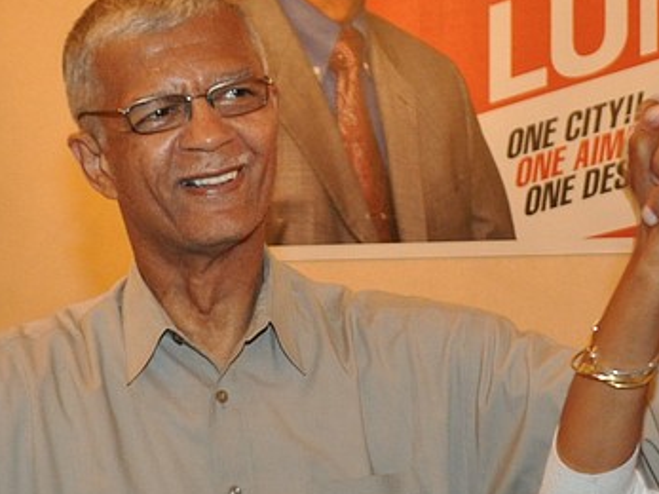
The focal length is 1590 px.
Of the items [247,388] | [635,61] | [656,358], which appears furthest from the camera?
[635,61]

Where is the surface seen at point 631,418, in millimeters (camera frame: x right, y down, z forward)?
(256, 147, 1384)

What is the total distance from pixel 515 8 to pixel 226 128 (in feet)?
5.25

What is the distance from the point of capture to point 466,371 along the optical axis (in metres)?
1.86

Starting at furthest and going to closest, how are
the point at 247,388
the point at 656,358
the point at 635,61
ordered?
the point at 635,61
the point at 247,388
the point at 656,358

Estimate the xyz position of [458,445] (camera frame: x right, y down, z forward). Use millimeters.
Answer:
(147, 228, 1843)

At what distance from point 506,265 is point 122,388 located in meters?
1.64

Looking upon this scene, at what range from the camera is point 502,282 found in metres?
3.37

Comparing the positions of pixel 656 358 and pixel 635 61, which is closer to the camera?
pixel 656 358

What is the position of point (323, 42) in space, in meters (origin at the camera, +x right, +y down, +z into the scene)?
(-0.01, -0.44, 3.41)

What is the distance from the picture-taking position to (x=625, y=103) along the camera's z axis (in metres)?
3.33

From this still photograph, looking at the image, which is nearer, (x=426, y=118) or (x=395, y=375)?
(x=395, y=375)

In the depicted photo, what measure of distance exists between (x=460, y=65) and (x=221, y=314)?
160 cm

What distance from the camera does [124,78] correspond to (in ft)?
6.27

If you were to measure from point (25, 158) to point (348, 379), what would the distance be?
6.05ft

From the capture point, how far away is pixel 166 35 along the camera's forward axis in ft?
6.22

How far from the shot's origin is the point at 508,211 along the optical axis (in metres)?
3.36

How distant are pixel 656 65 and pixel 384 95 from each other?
0.55 m

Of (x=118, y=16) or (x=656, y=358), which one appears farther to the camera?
(x=118, y=16)

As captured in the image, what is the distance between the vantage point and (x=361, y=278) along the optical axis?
3.41 metres

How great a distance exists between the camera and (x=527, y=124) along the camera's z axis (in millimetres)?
3358

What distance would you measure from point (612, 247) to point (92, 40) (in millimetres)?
1655

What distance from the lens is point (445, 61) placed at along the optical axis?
11.1 feet
